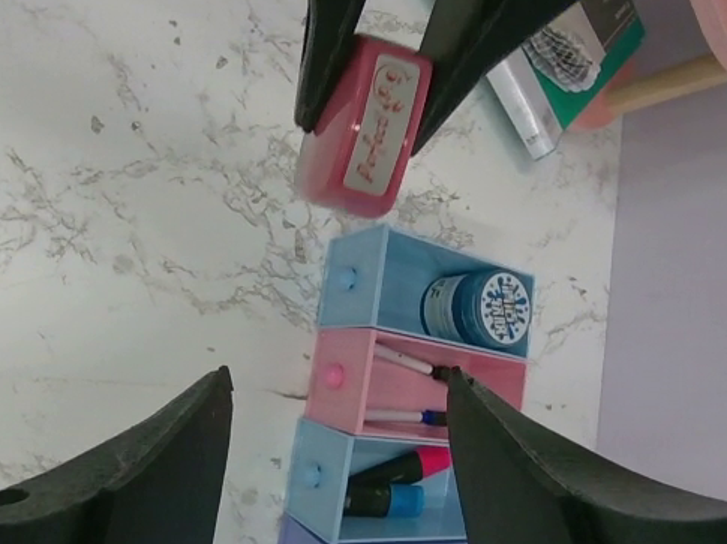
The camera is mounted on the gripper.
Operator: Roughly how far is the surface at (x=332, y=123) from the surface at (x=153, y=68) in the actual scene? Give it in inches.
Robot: They're about 12.6 in apart.
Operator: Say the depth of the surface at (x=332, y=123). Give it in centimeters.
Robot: Estimated at 13.8 cm.
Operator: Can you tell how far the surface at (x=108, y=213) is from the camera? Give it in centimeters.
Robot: I'd estimate 38.5 cm.
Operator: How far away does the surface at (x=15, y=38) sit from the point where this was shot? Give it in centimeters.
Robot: Somewhere near 36.1 cm.
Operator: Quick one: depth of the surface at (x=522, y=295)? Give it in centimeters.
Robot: Depth: 49.4 cm.
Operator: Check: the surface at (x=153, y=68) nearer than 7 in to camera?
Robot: No.
